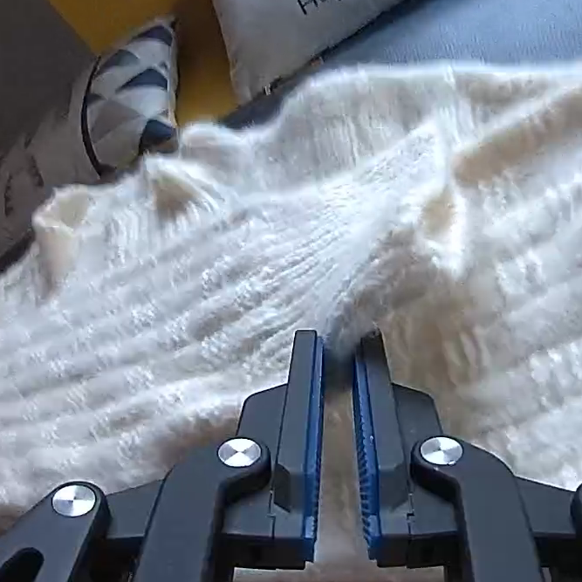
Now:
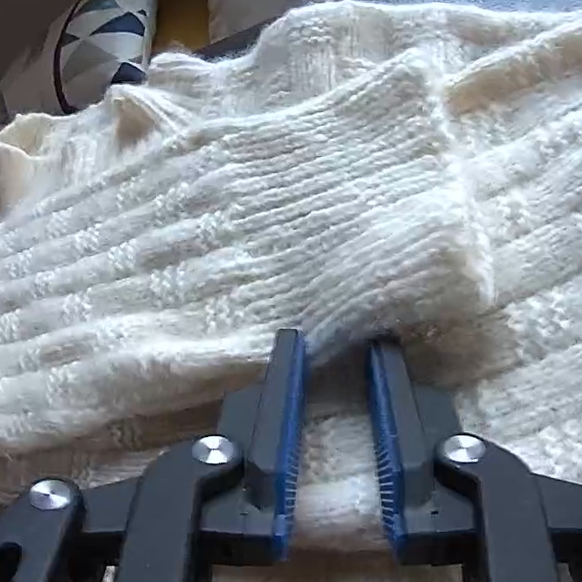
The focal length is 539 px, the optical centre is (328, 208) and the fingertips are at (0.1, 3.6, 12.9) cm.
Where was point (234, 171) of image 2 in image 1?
[268, 240]
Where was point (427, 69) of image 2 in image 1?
[442, 137]
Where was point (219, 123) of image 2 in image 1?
[256, 199]
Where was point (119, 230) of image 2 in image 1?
[172, 305]
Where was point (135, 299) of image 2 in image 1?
[191, 366]
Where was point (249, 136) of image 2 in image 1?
[285, 210]
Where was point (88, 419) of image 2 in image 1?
[153, 476]
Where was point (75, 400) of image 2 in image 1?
[142, 460]
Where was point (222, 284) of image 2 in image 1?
[254, 340]
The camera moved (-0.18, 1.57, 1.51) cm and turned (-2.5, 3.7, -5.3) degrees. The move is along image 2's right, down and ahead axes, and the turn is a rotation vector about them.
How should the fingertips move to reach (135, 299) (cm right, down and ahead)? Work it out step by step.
In image 1: (191, 366)
Lens distortion: too large to triangulate
Estimated depth ≈ 15.3 cm
Right of the camera ≈ -5.8 cm
Down from the camera ≈ 2.7 cm
Offset = (right, down, depth) − fingertips = (-5.8, 2.7, 15.3) − (0.1, 3.6, 12.9) = (-5.9, -0.9, 2.4) cm
Between the fingers? no
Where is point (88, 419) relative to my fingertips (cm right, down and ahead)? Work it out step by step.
In image 1: (153, 476)
Lens distortion: too large to triangulate
Estimated depth ≈ 13.5 cm
Right of the camera ≈ -6.9 cm
Down from the camera ≈ 6.0 cm
Offset = (right, down, depth) − fingertips = (-6.9, 6.0, 13.5) − (0.1, 3.6, 12.9) = (-7.0, 2.4, 0.6) cm
Between the fingers? no
